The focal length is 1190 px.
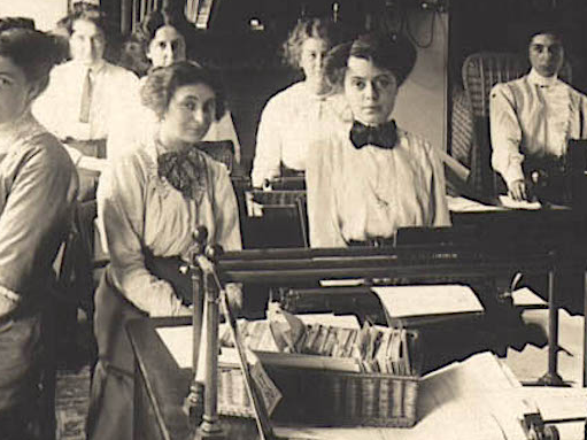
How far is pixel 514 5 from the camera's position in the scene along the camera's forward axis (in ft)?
14.3

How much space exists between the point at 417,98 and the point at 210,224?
1088 mm

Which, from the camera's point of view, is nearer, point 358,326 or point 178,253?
point 358,326

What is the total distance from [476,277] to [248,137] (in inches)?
35.2

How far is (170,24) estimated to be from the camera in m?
3.49

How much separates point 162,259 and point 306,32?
1014 millimetres

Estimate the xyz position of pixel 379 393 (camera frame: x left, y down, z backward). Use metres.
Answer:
(-0.13, 0.26, -1.81)

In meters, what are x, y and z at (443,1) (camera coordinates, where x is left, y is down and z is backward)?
(-0.51, -0.73, -3.98)

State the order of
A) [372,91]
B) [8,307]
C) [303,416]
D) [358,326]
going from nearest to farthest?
[303,416] → [358,326] → [8,307] → [372,91]

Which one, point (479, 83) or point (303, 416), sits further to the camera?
point (479, 83)

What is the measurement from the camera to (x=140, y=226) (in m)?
3.07

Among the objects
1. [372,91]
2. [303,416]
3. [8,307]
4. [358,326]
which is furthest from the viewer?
[372,91]

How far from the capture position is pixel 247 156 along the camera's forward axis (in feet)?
11.9

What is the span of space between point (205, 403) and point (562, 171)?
2.65 metres

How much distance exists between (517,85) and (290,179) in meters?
1.05

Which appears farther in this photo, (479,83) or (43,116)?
(479,83)

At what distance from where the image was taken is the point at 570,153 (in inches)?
163

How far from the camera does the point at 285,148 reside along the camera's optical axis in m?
3.76

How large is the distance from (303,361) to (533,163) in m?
2.48

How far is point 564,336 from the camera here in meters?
2.55

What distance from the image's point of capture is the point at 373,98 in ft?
11.8

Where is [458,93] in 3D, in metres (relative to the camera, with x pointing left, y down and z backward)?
(-0.56, -0.43, -4.05)

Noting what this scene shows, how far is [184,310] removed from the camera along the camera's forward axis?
3073 millimetres
